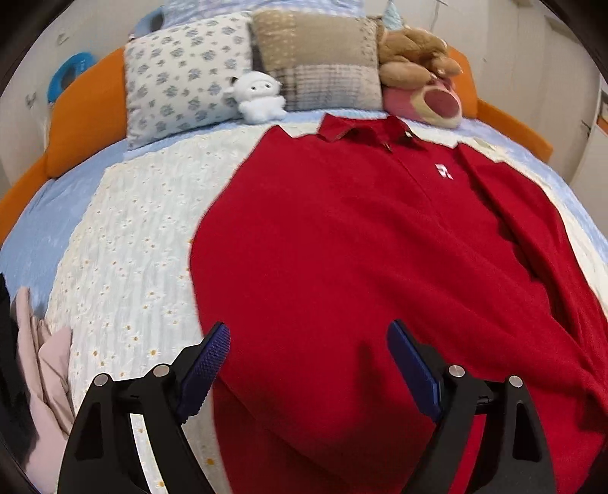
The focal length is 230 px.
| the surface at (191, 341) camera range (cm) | 17 |
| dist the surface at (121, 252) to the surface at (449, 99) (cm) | 93 |
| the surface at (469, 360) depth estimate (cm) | 13 |
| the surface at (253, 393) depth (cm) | 13 |
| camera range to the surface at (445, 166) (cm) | 32 |
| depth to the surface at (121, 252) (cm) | 23 |
